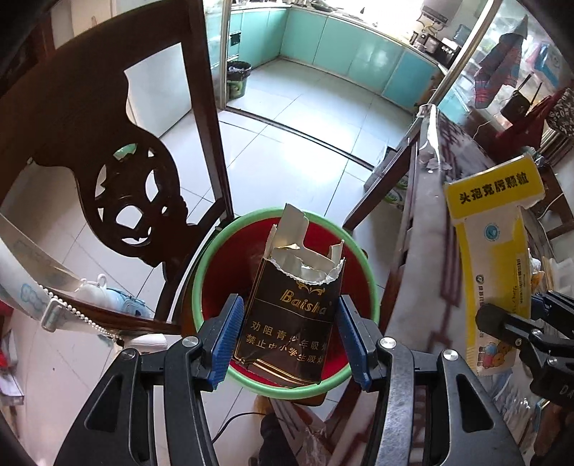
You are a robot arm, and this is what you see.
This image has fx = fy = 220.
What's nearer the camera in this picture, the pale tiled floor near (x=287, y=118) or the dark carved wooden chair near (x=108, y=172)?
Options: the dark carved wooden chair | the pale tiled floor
the dark carved wooden chair
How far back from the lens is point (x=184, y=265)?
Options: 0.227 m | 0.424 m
0.424 m
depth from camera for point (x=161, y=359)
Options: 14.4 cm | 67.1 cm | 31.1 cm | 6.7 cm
6.7 cm
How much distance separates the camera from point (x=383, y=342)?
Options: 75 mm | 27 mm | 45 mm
75 mm
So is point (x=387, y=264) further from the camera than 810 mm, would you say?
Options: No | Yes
Yes
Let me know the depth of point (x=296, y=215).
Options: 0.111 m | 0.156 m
0.111 m
